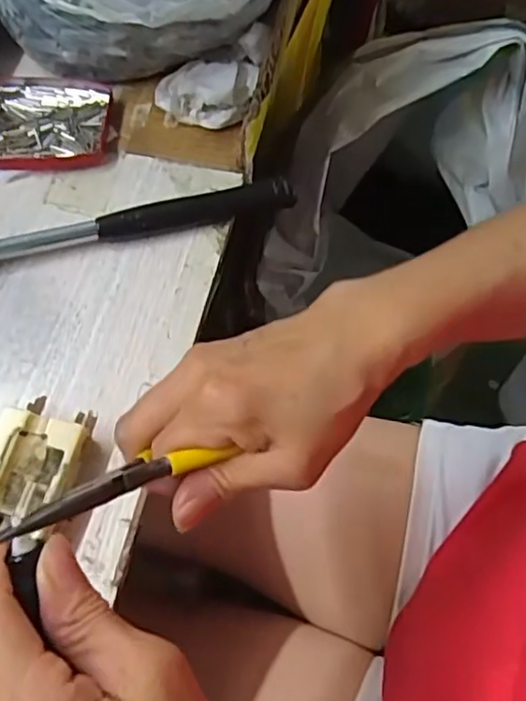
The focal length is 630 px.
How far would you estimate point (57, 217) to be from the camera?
1.328 ft

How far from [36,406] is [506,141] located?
52.6 centimetres

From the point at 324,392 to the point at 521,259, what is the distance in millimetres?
125

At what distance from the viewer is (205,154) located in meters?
0.435

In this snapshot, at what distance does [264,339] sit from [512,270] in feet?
0.404

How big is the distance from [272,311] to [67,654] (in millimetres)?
522

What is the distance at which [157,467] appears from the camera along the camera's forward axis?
24.6 centimetres

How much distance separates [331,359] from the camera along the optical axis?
25.6cm

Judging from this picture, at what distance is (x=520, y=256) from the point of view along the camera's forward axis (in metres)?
0.305

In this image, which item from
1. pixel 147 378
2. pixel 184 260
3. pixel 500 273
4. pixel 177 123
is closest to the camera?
pixel 500 273

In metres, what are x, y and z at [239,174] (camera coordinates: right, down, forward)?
(-0.017, -0.123, 0.428)

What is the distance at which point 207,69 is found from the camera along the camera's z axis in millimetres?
431

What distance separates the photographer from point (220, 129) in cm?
44.1

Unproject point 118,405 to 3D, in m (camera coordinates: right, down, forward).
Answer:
(-0.081, 0.030, 0.353)

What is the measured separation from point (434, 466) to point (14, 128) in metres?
0.377

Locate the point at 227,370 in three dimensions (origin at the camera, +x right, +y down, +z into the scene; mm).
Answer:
(-14, 7, 248)

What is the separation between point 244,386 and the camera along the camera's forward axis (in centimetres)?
24.1

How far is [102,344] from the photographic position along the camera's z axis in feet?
1.210

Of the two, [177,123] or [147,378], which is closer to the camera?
[147,378]

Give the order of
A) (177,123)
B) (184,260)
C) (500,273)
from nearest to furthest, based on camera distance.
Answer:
(500,273) < (184,260) < (177,123)

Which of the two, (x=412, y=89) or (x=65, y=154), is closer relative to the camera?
(x=65, y=154)

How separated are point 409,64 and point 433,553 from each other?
427 millimetres

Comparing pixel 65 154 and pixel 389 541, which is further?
pixel 389 541
